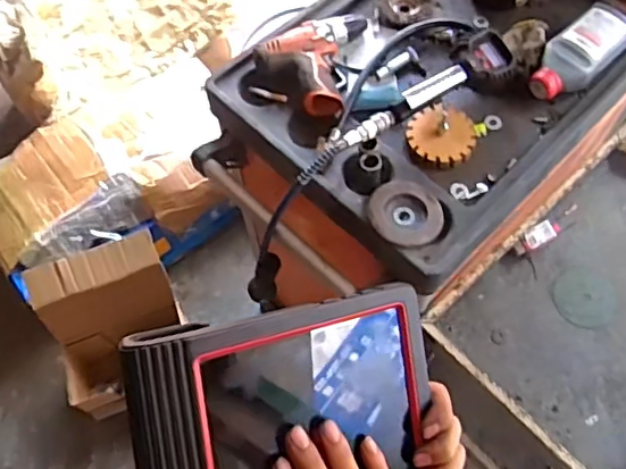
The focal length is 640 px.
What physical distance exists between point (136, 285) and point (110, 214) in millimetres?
183

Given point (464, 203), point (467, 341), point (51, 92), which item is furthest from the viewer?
point (51, 92)

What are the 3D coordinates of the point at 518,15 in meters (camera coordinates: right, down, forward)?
(0.308, -0.326, 0.911)

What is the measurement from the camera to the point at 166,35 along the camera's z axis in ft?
5.473

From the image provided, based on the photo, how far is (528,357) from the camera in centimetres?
86.4

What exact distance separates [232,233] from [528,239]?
0.884 meters

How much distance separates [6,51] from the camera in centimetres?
156.4

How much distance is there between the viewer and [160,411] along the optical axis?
37.2 cm

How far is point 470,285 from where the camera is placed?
0.889 m

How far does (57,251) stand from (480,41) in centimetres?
101.8

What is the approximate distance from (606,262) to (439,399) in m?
0.557

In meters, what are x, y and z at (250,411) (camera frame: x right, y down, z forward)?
(-0.086, 0.254, 0.936)

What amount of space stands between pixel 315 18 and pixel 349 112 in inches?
6.90

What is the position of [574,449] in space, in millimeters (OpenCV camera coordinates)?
(333, 270, 791)

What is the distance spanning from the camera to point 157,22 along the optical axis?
5.428ft

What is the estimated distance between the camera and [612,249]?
918mm

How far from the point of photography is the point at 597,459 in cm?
76.9

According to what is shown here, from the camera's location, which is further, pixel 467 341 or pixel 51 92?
pixel 51 92

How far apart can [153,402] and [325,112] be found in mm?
555

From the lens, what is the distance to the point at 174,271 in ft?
5.202

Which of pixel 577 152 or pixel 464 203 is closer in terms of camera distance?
pixel 464 203

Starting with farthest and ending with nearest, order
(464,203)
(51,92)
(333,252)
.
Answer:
1. (51,92)
2. (333,252)
3. (464,203)

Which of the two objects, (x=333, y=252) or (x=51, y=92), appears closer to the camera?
(x=333, y=252)
